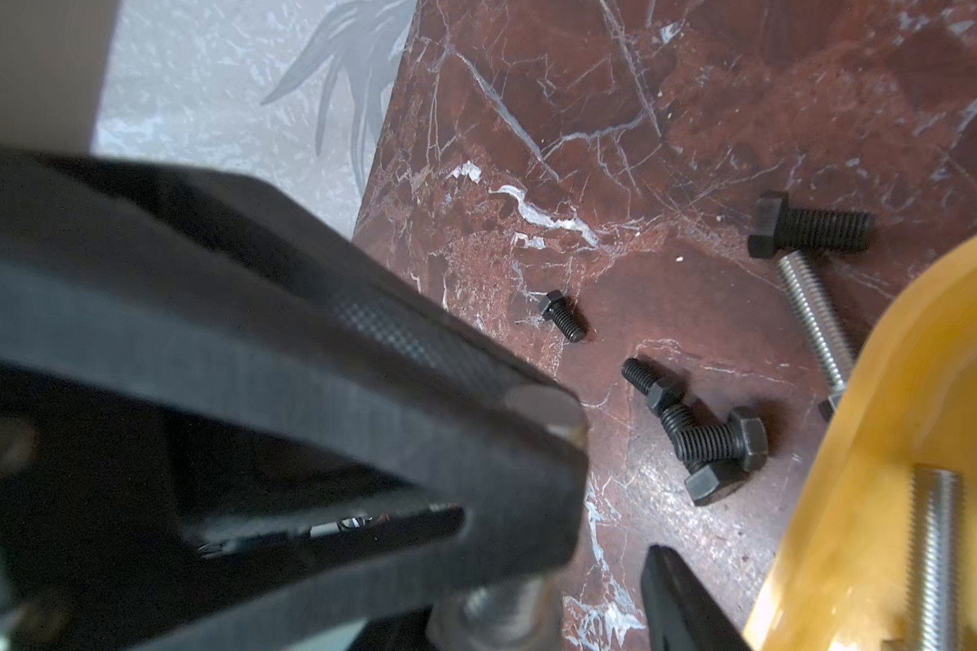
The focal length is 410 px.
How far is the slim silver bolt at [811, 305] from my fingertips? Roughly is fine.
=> 136 millimetres
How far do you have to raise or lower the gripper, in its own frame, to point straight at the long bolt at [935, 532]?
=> 21 millimetres down
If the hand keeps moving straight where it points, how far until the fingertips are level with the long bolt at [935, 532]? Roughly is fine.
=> 25 millimetres
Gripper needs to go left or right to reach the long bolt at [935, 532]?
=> right
